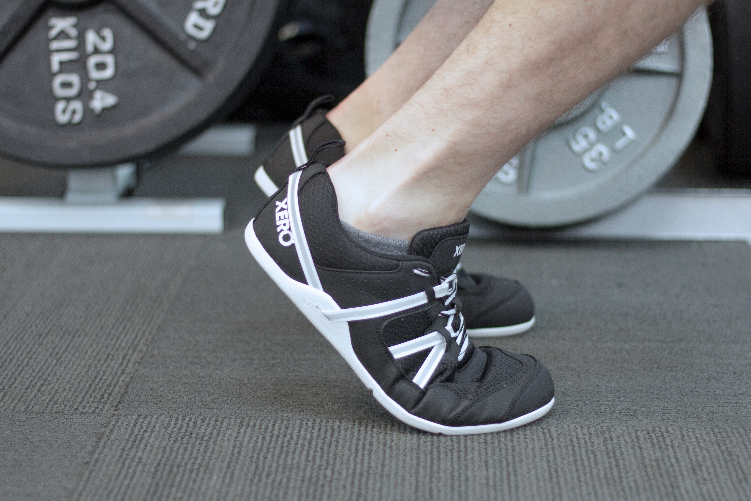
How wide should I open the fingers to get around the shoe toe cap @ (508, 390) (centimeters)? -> I'd say 8.5 centimeters.
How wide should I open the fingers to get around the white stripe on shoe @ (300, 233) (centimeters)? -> I'd say 0.8 centimeters.
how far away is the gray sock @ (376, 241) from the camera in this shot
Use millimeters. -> Estimated at 748 millimeters.
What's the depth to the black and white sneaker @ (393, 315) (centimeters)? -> It's roughly 75.2 centimeters from the lens.
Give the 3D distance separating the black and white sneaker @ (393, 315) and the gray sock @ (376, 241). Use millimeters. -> About 57 millimeters, straight-line.
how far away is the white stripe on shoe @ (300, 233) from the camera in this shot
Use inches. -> The depth is 29.4 inches.
